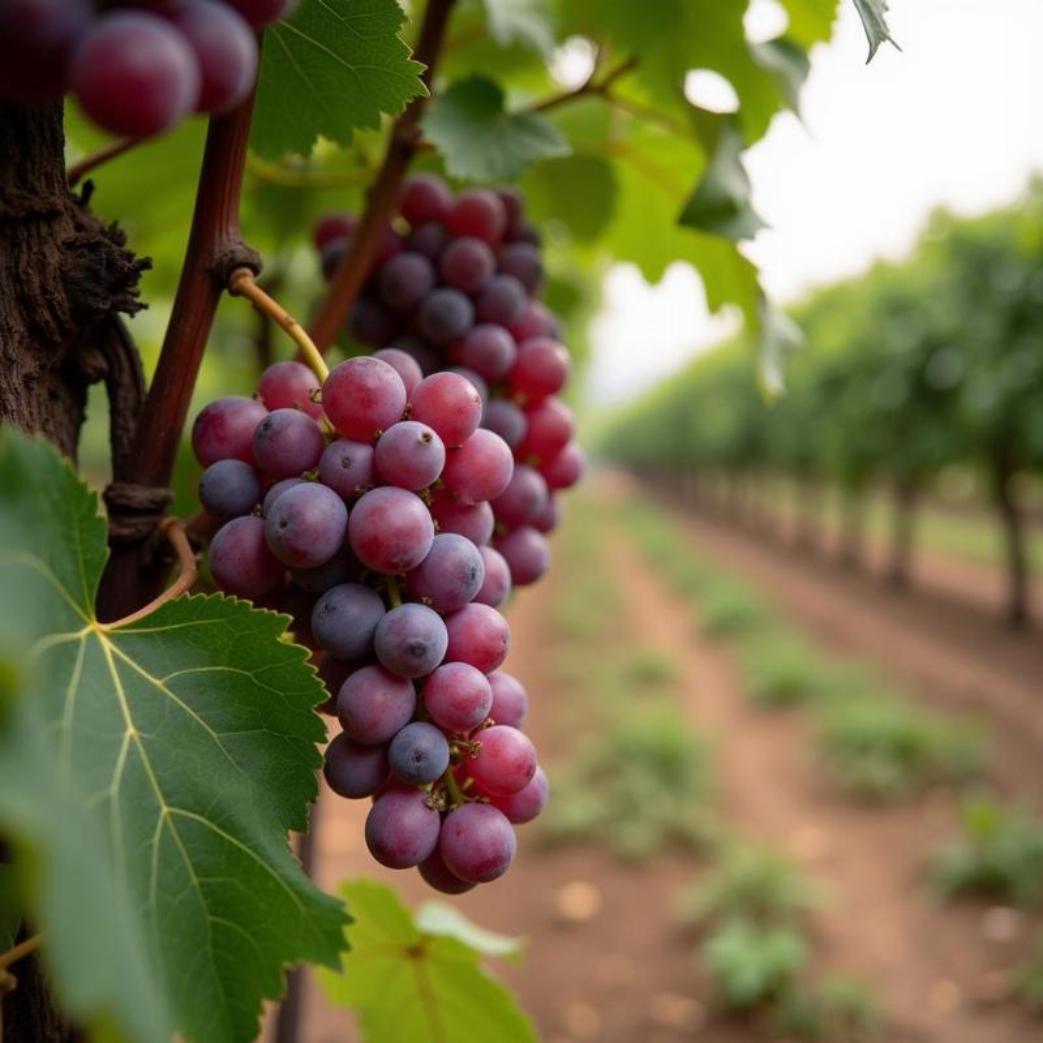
What's the purple grape near column 134, row 73's width?
Answer:
22 mm
Compute the depth of the purple grape near column 134, row 73 in camera coordinates.
Answer:
269 mm
Need to know the nearer one: the vine stem near column 184, row 344 or the grape cluster near column 479, row 338.
Answer:
the vine stem
